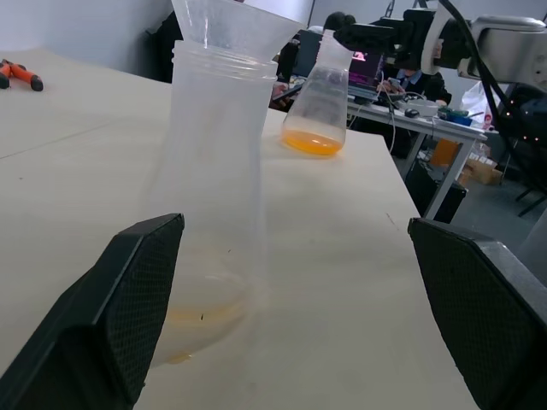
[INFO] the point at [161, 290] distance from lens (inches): 3
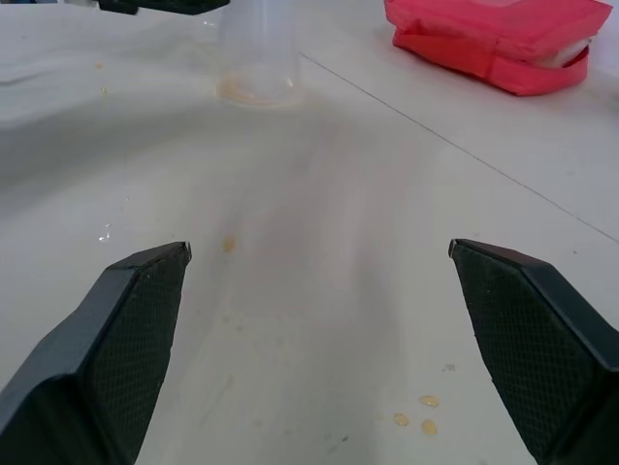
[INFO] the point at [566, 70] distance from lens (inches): 16
